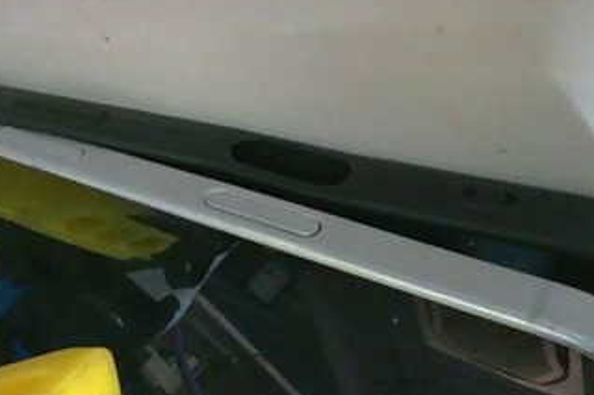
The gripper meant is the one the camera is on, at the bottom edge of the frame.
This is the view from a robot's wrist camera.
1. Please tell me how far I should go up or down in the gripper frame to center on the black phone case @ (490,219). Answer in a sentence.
The up/down move of the end effector in its own frame that lines it up with the black phone case @ (490,219) is 22 millimeters up.
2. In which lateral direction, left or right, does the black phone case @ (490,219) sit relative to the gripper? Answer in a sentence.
For alignment with the black phone case @ (490,219), the direction of travel is right.
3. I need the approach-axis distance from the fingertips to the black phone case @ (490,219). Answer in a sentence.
Moving straight along its axis, the tool tip reaches the level of the black phone case @ (490,219) after 6 millimeters.
